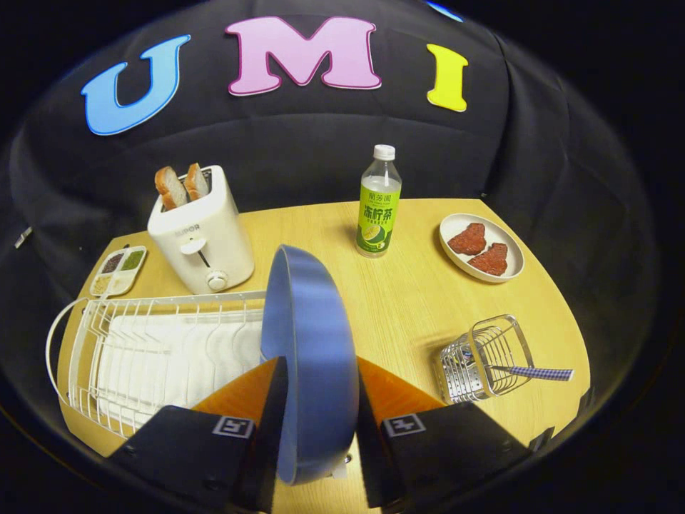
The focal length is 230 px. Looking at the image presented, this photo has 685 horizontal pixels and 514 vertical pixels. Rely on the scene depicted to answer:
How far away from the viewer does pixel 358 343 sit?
0.293m

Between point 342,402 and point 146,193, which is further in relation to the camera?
point 146,193

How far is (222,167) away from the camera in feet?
1.521

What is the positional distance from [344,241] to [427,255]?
6.23 inches

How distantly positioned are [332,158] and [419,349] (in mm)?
505

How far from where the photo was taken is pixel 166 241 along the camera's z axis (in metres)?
0.235

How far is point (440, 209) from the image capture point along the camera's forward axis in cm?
53.6

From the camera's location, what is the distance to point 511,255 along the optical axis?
41.1 cm

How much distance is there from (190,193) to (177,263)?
0.115m

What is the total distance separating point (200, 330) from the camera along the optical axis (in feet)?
0.895

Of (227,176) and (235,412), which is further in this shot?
(227,176)

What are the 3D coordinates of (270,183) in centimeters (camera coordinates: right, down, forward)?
(-17.4, -21.3, 53.5)

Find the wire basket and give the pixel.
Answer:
(488,357)

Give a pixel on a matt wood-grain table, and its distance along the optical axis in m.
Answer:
(420, 300), 0.347 m

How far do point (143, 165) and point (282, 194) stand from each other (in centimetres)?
39.0

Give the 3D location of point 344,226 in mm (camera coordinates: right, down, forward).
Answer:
(6, -71, 474)

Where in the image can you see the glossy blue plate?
(310, 357)

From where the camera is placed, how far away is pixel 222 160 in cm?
45.0

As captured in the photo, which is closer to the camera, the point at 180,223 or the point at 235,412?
the point at 235,412

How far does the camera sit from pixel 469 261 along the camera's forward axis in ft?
1.280
